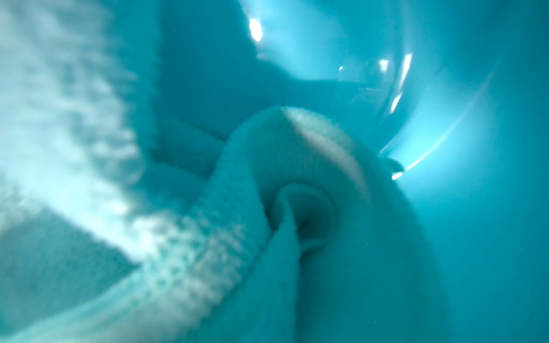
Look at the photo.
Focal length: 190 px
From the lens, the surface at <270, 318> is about 0.066 metres away.
